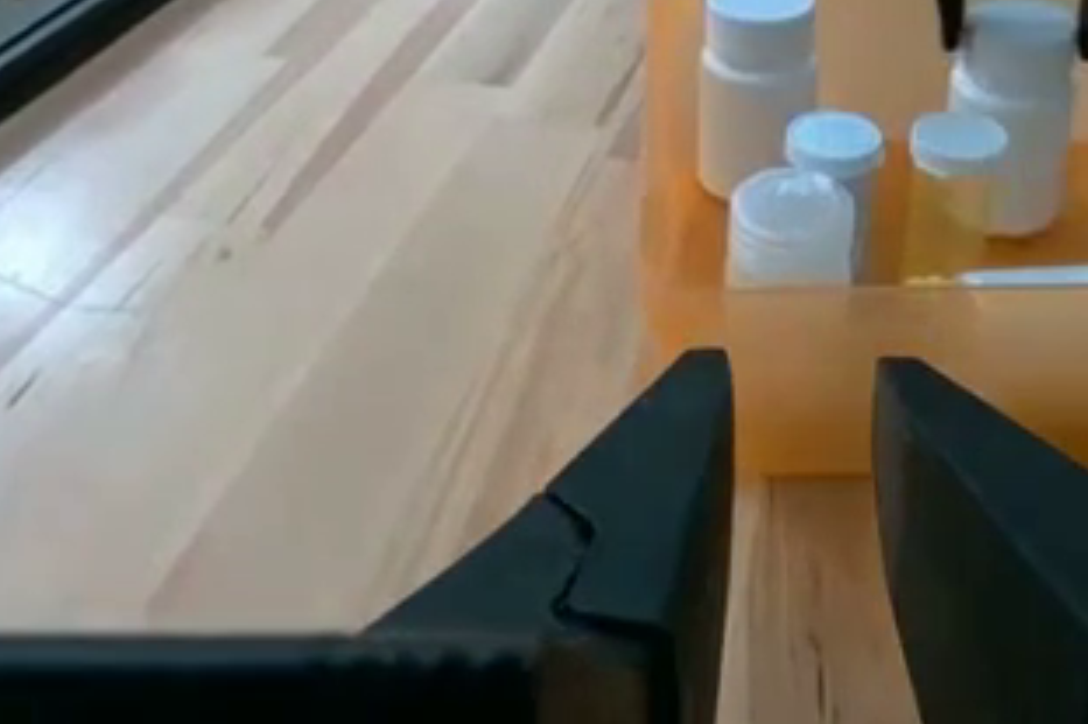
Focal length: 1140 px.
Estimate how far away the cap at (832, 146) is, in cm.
31.4
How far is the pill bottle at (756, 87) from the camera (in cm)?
37.3
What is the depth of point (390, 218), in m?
0.389
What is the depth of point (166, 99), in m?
0.455
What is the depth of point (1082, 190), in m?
0.409
